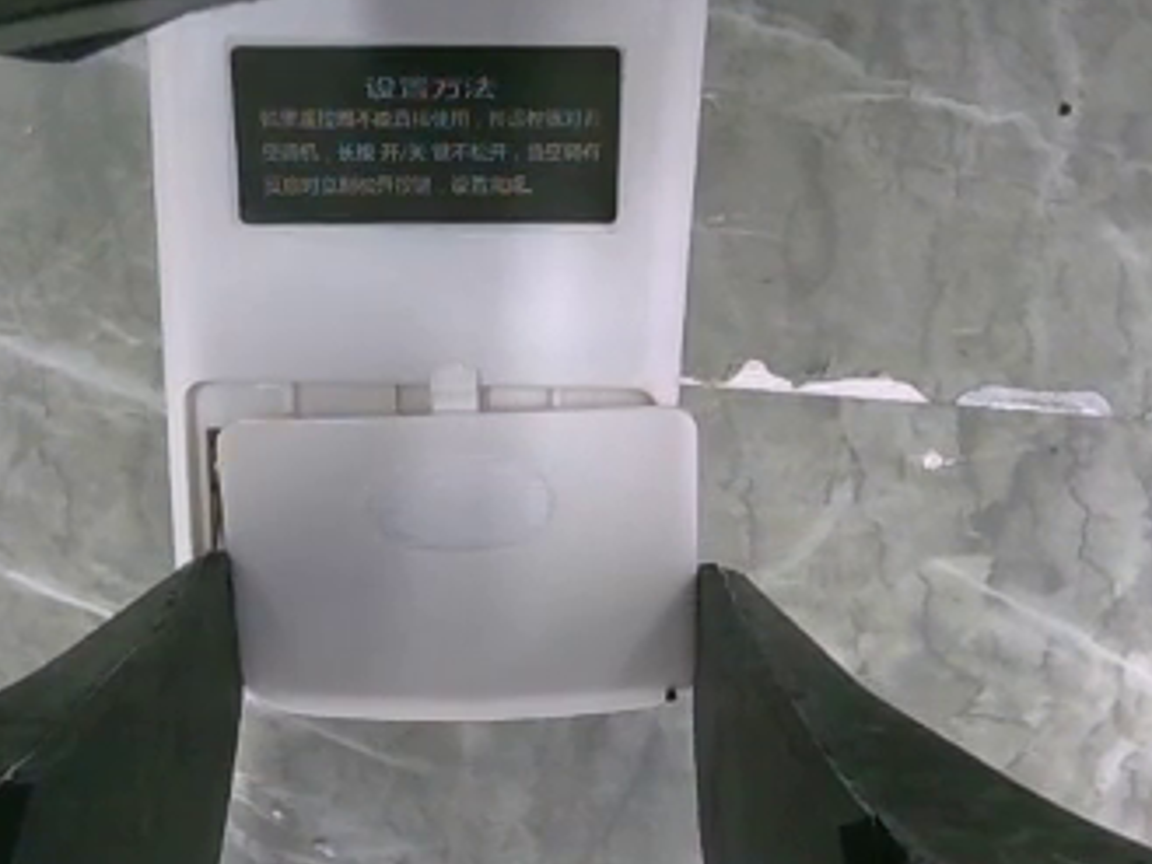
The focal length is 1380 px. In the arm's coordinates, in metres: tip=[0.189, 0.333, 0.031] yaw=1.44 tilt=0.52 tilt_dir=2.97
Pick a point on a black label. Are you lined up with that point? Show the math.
Black label: pixel (355, 134)
Where the gripper would land: (465, 596)
Offset right in the picture ≈ -0.009 m
Offset up in the picture ≈ 0.049 m
Picture right, in the arm's axes = (cos(yaw), sin(yaw)) = (cos(1.44), sin(1.44)) = (0.130, 0.991)
Picture up, in the arm's axes = (-sin(yaw), cos(yaw)) = (-0.991, 0.130)
Move = offset right × picture right + offset up × picture up = -0.009 × (0.130, 0.991) + 0.049 × (-0.991, 0.130) = (-0.050, -0.003) m
Goal = tip + move = (0.189, 0.333) + (-0.050, -0.003) = (0.139, 0.330) m
Distance to move = √((-0.050)² + (-0.003)²) = 0.050 m
Lined up (within 0.02 m)? 0.050 ≥ 0.02, so no
